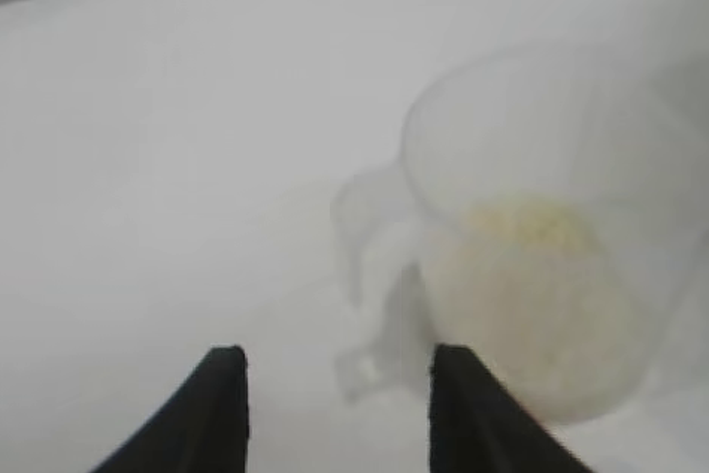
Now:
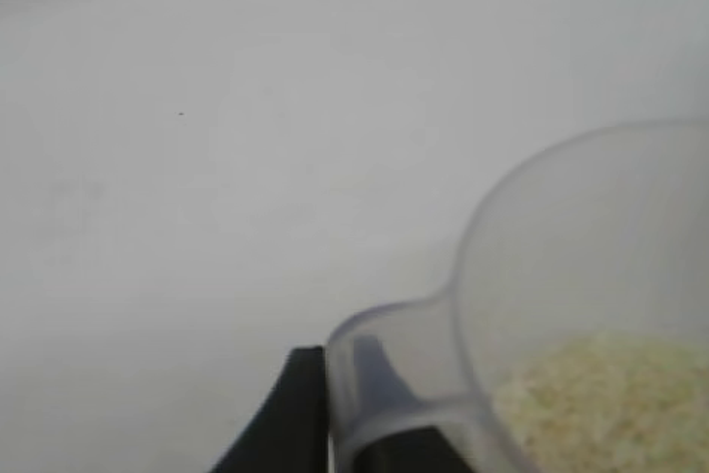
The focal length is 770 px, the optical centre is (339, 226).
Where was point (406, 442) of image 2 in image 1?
on the gripper
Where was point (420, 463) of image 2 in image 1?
on the gripper
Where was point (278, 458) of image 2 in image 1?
on the gripper
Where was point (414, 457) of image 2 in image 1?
on the gripper
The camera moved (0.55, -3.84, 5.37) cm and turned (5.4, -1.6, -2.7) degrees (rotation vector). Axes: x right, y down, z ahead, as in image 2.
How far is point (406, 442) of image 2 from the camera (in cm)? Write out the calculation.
Match in image 1: it moves with the camera, so can't triangulate
Depth ≈ 9.1 cm
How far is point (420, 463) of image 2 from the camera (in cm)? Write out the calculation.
Match in image 1: it moves with the camera, so can't triangulate
Depth ≈ 8.6 cm
